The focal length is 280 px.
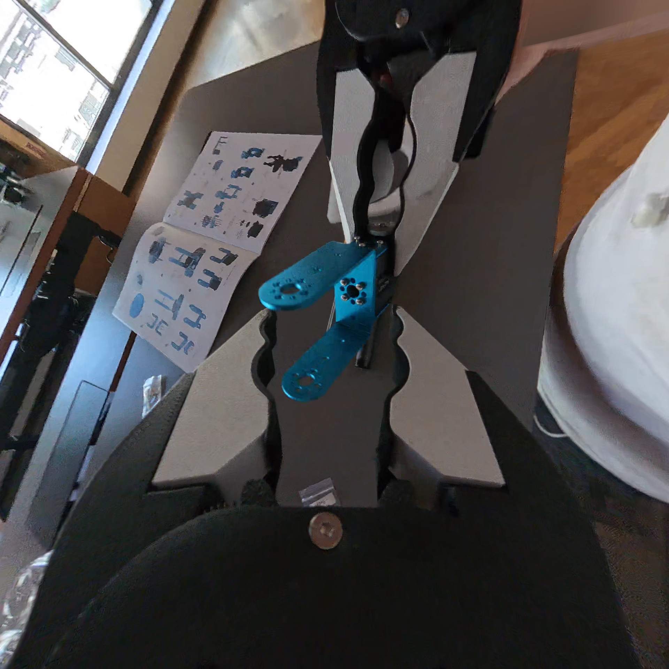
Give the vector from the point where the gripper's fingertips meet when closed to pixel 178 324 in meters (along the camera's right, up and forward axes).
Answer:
(-0.249, 0.001, 0.298)

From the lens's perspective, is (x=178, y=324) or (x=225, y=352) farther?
(x=178, y=324)

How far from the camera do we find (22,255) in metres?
1.029

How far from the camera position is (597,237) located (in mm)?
248

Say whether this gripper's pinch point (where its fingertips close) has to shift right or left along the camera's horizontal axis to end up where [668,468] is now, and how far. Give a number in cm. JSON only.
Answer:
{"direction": "right", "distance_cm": 27.0}

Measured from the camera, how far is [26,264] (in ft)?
3.235

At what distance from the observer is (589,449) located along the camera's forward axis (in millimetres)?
311

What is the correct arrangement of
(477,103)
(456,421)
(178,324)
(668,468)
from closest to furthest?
(456,421), (477,103), (668,468), (178,324)

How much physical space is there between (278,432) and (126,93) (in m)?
4.326

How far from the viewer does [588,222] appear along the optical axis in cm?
27.9

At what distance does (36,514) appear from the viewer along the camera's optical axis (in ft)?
1.567

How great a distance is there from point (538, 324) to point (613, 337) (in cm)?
5.3

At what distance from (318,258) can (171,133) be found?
29.89 inches

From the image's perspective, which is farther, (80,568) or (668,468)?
(668,468)

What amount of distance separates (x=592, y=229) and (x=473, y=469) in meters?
0.313

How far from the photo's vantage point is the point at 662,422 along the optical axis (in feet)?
0.724

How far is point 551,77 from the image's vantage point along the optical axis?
0.310m

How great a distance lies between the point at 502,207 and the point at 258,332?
11.99 inches

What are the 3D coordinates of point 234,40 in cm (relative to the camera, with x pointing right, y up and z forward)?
(-103.9, 306.2, 292.0)

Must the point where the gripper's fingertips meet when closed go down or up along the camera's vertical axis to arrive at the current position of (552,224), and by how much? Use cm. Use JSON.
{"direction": "up", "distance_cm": 9.1}

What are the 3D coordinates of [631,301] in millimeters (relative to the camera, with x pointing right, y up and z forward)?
(227, 25, 214)

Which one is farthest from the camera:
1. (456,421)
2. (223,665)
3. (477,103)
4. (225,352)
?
(477,103)

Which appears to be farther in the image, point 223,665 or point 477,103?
point 477,103

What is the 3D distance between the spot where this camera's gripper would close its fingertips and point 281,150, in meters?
0.437

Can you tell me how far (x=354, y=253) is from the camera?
0.456ft

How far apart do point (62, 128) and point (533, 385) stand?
4202 millimetres

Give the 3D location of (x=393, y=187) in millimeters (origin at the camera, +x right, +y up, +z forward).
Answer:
(65, 161, 308)
